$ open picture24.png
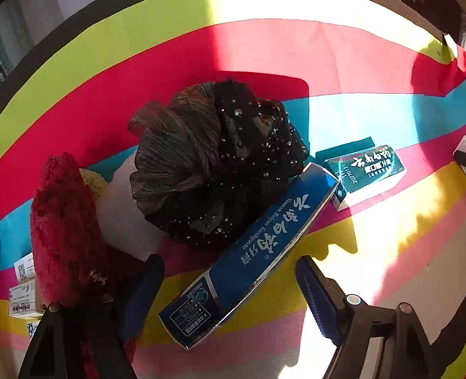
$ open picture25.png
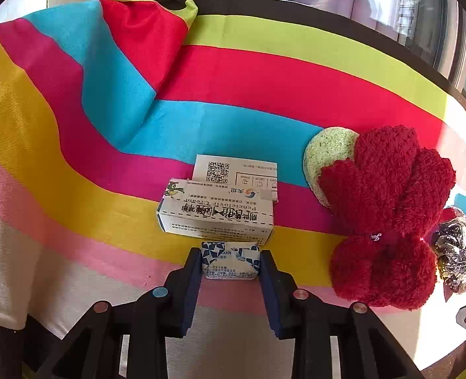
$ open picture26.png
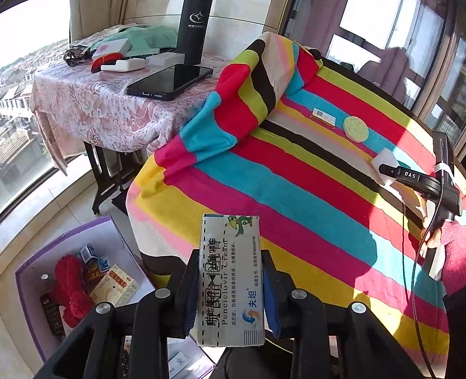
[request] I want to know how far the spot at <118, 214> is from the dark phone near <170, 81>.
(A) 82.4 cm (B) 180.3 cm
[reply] A
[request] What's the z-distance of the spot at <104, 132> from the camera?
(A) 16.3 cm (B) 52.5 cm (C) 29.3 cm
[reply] C
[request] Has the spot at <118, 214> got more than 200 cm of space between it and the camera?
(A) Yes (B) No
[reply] B
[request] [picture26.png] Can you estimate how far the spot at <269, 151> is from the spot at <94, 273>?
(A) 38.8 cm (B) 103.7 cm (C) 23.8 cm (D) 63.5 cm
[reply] A
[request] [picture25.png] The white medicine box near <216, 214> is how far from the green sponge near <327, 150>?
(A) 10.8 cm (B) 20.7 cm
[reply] A
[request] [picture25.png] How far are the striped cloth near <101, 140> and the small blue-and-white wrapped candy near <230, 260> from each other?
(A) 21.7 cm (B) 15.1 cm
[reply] B
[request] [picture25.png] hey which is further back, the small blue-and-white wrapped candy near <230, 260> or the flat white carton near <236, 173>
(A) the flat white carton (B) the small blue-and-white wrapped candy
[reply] A
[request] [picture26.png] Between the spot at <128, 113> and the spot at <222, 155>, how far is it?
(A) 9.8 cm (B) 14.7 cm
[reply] B
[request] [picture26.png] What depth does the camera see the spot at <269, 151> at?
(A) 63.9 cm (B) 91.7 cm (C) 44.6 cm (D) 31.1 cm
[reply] D
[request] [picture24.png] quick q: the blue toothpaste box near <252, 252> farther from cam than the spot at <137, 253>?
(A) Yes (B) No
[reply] B
